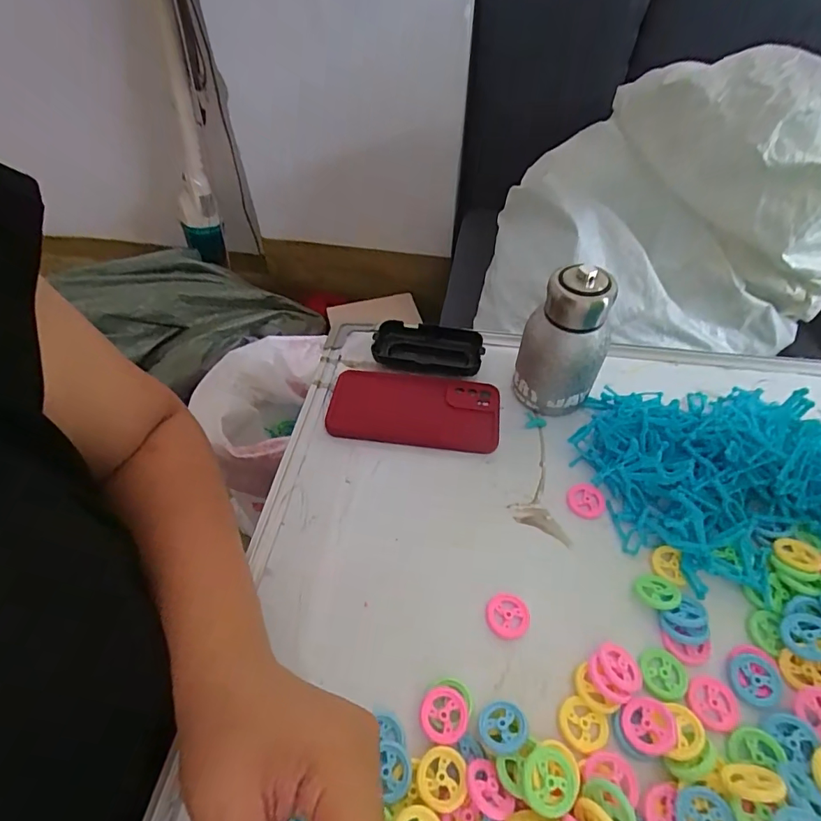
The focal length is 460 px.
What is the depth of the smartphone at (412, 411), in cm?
44.3
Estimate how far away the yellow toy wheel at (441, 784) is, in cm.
26.6
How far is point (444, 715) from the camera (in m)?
0.286
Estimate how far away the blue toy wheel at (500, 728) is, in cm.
27.9
